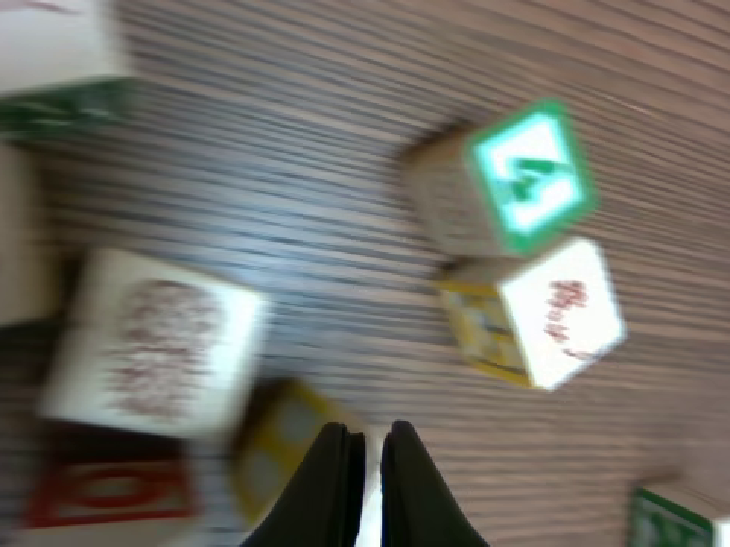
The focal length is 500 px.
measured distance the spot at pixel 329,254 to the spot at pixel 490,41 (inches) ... 3.3
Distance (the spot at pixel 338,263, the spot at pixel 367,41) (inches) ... 2.4
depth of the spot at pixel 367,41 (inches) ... 5.2
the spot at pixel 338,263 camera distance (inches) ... 5.2
